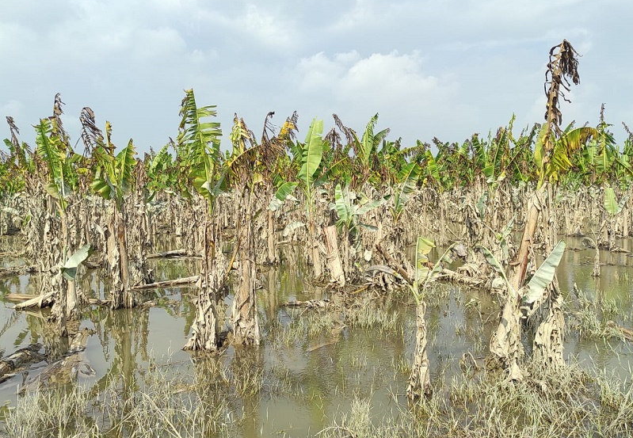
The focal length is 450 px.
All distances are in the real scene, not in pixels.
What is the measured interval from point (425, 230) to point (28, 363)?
13261 mm

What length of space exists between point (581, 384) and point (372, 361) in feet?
9.08

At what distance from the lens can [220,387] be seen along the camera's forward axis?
6126mm

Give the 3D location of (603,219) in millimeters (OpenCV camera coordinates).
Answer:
(10639, 23, 16784)

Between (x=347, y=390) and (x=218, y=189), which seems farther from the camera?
(x=218, y=189)

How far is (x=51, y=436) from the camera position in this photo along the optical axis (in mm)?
4853

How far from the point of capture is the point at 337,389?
19.9 ft

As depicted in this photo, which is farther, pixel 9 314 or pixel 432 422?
pixel 9 314

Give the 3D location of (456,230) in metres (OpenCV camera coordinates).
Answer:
(6.77, 0.56, 21.90)

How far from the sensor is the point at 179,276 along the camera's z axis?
1334 centimetres

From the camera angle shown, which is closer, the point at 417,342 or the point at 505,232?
the point at 417,342

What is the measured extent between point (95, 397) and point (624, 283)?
1195 cm

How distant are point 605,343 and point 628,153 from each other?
56.8 ft

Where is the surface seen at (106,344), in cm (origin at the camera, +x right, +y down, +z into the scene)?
(-367, 219, 805)

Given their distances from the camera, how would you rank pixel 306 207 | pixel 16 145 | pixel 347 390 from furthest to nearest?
1. pixel 306 207
2. pixel 16 145
3. pixel 347 390

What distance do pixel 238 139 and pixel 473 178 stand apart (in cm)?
1385

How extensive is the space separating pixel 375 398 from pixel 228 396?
1.85m

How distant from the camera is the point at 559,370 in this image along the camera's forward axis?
5725 millimetres

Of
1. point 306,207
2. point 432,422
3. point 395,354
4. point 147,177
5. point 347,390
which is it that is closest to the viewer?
point 432,422

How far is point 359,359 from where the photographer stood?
7069 mm

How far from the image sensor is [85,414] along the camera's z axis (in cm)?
543

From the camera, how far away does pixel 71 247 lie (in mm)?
10319

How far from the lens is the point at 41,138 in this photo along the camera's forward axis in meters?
8.12
